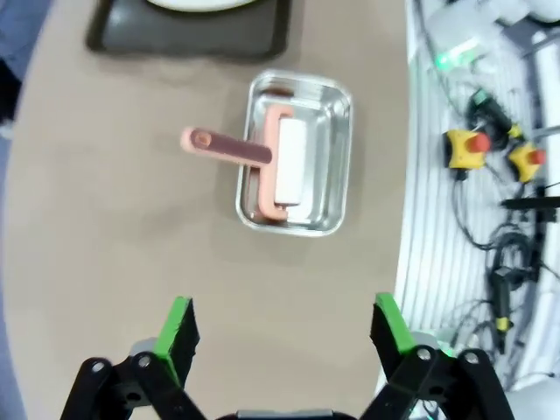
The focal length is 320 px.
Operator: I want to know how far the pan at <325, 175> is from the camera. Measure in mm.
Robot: 415
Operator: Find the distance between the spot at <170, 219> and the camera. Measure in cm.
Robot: 38.5
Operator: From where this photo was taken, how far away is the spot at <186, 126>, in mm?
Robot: 387
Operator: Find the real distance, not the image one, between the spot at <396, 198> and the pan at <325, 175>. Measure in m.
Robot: 0.115
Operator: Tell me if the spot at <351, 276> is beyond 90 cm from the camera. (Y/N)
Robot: N
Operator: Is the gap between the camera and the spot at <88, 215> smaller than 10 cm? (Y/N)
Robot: N
